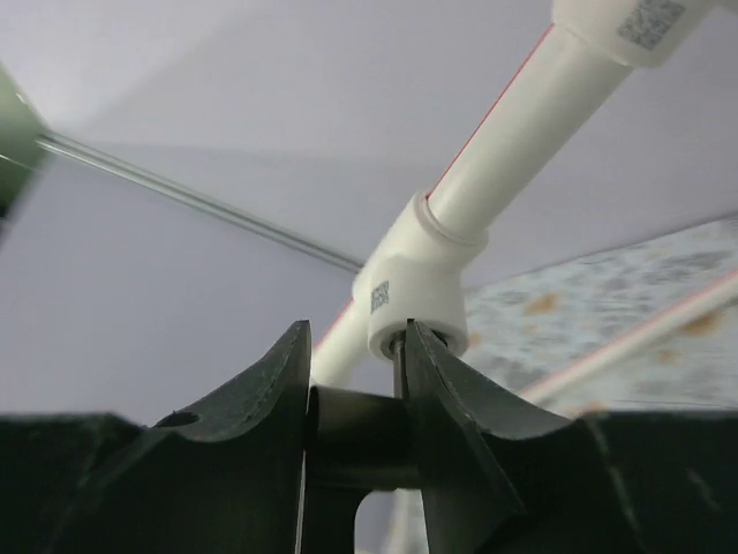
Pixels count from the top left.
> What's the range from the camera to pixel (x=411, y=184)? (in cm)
Approx. 65.6 cm.
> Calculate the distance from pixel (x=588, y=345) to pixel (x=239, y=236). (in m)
Approx. 0.729 m.
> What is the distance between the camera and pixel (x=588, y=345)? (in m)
Approx. 0.595 m.
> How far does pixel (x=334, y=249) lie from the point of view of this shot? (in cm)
Approx. 101.2 cm.
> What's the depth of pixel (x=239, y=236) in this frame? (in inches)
Approx. 39.4 in.
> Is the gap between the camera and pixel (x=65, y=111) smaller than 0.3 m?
No.
